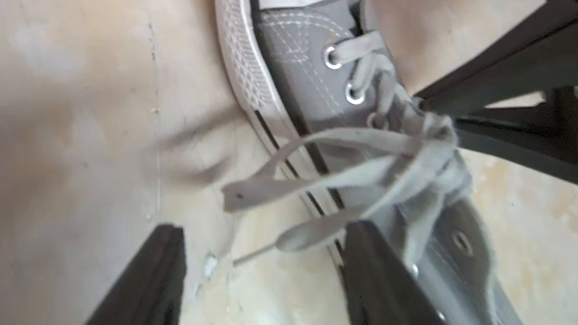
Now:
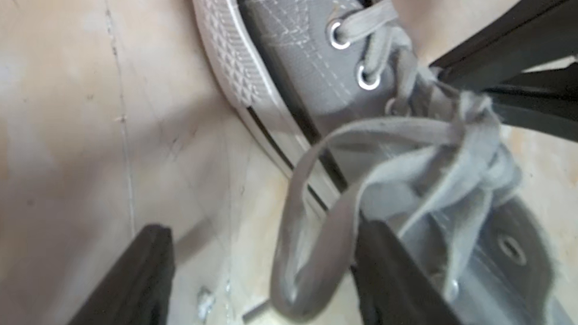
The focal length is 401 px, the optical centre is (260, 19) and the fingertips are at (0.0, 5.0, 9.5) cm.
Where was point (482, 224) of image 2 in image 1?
[436, 220]
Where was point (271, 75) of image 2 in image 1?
[276, 85]
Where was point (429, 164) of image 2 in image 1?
[389, 168]
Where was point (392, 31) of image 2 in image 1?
[377, 57]
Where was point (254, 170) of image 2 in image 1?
[257, 162]
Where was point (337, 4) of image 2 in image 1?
[332, 32]
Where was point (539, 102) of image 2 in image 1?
[506, 134]
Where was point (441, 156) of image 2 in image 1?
[400, 163]
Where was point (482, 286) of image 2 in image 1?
[438, 272]
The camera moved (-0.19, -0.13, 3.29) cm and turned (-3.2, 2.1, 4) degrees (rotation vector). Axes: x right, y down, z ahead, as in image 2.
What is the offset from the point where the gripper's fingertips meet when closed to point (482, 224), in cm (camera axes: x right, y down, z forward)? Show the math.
Match in image 1: (436, 220)
Lens distortion: small
Without the rotation = (436, 220) rotated by (3.2, -2.1, -4) degrees = (427, 178)
Disparity in x = 427 - 482 = -55 px
Pixels from centre = 427 - 260 = 167 px
Depth = (focal length * move right - pixels from centre * move ahead) / disparity = (401 * (-0.19) - 167 * 3.29) / (-55) = (-76.19 - 549.43) / (-55) = -625.62 / (-55) = 11.4 cm
Right of the camera: about 6.3 cm
Down from the camera: about 5.5 cm
From the fingertips = (right, down, depth) - fingertips = (6.3, 5.5, 11.4) - (0.0, 5.0, 9.5) = (6.3, 0.5, 1.9) cm
Between the fingers? no
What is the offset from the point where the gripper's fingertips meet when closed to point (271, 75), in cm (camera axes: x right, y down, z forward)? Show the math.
Match in image 1: (276, 85)
Lens distortion: small
Without the rotation = (276, 85) rotated by (3.2, -2.1, -4) degrees = (265, 61)
Disparity in y = 61 - 75 = -14 px
Pixels from centre = 61 - 19 = 42 px
Depth = (focal length * move down - pixels from centre * move ahead) / disparity = (401 * (-0.13) - 42 * 3.29) / (-14) = (-52.13 - 138.18) / (-14) = -190.31 / (-14) = 13.6 cm
Right of the camera = (x - centre x) * depth / focal length = (271 - 260) * 13.6 / 401 = 0.4 cm
Down from the camera = (y - centre y) * depth / focal length = (75 - 19) * 13.6 / 401 = 1.9 cm
From the fingertips = (right, down, depth) - fingertips = (0.4, 1.9, 13.6) - (0.0, 5.0, 9.5) = (0.4, -3.1, 4.1) cm
Between the fingers? no
